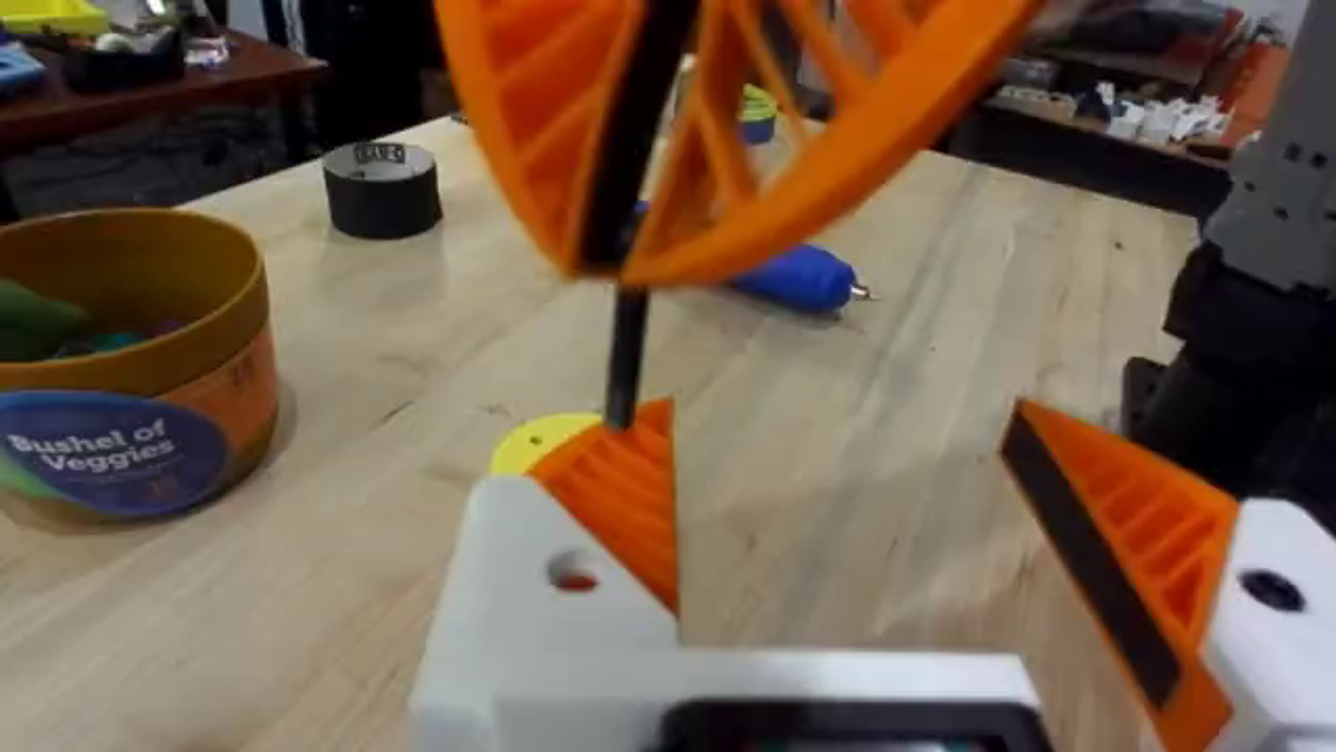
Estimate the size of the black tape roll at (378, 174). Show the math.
Real size: about 7.9 cm
Edges: (329, 196), (434, 184)
Size in pixels = sqrt((434 - 329)^2 + (196 - 184)^2) = 106 px
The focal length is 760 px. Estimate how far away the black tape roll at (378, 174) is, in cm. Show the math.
Depth = focal length * real size / size in pixels = 760 * 7.9 / 106 = 56.6 cm
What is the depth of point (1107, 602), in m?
0.16
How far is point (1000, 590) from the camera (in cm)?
37.4
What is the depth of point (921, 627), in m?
0.35
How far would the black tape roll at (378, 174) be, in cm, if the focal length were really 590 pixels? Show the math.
Depth = focal length * real size / size in pixels = 590 * 7.9 / 106 = 44.0 cm
